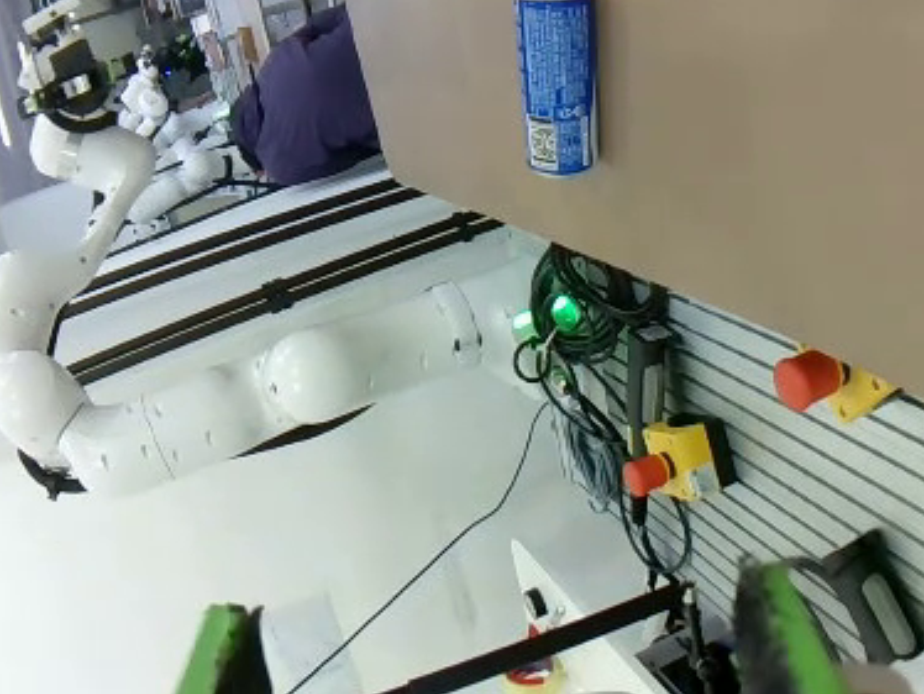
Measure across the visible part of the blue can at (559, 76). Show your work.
True span: about 4.9 cm
Edge pixels: (522, 79), (594, 75)
Apparent span = sqrt((594 - 522)^2 + (79 - 75)^2) = 72 px
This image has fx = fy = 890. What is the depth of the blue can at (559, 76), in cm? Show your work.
Distance = focal length * true span / apparent span = 890 * 4.9 / 72 = 60.6 cm
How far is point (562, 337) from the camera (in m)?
1.059
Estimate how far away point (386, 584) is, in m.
1.812
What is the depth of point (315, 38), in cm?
213.4
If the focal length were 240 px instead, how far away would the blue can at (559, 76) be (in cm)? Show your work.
Distance = focal length * true span / apparent span = 240 * 4.9 / 72 = 16.3 cm
